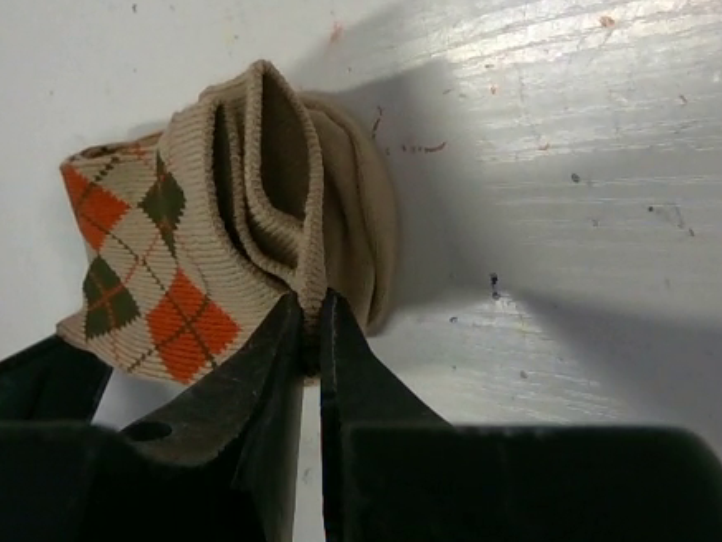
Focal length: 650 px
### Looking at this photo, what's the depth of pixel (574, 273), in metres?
0.143 m

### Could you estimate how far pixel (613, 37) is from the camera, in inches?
4.9 in

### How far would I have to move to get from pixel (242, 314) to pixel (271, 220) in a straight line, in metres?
0.031 m

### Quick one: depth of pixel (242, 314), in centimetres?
17.7 cm

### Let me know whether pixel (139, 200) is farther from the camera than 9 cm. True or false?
true

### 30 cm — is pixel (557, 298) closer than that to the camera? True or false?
true

